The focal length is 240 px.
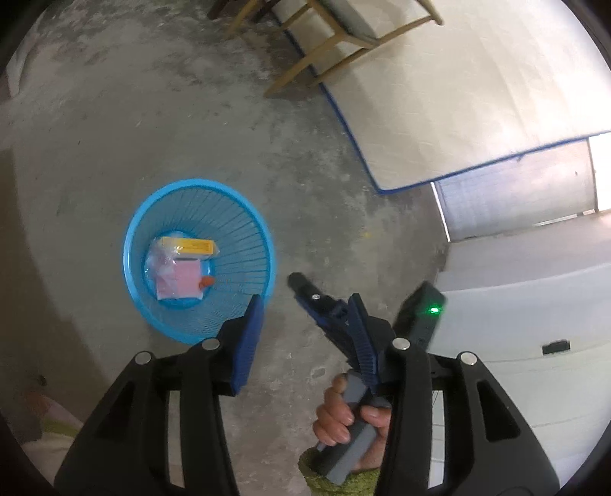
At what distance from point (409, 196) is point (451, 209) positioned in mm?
1000

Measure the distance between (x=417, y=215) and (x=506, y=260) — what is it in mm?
949

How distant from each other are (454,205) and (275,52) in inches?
86.75

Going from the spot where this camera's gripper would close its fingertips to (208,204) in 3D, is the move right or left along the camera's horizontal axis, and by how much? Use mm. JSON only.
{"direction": "left", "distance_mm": 184}

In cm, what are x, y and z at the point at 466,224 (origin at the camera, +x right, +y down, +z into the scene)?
(174.3, -22.6, 214.1)

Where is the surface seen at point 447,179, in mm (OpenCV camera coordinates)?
(1436, -672, 2039)

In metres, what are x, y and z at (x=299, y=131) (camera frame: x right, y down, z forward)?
(-0.028, -0.454, 0.865)

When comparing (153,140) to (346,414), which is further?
(153,140)

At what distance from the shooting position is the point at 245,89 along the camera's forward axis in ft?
2.303

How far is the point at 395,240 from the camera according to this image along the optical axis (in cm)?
128.3

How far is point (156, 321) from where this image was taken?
26.9 cm

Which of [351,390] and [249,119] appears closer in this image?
[351,390]

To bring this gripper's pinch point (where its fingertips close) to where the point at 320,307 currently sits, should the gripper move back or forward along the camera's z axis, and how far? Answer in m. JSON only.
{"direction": "forward", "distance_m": 0.074}

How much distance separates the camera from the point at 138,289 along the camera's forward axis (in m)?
0.273

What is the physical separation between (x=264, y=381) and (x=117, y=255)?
1.707 ft

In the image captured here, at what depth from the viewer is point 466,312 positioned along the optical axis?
1415mm

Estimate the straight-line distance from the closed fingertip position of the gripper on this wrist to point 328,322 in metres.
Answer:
0.077

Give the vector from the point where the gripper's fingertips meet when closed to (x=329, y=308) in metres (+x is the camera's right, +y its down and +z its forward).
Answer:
(0.020, 0.020, 0.069)

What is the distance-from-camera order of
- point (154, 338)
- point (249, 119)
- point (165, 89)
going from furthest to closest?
point (249, 119) > point (165, 89) > point (154, 338)

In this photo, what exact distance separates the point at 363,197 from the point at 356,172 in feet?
0.435

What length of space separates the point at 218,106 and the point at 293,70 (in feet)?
0.911

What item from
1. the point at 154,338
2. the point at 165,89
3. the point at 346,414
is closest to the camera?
the point at 346,414

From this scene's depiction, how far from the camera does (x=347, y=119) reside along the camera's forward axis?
108.8cm

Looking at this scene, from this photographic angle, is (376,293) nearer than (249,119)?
No

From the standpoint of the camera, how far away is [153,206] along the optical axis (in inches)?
11.98

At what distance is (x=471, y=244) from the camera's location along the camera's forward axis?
6.736 ft

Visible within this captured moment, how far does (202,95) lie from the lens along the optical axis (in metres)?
0.581
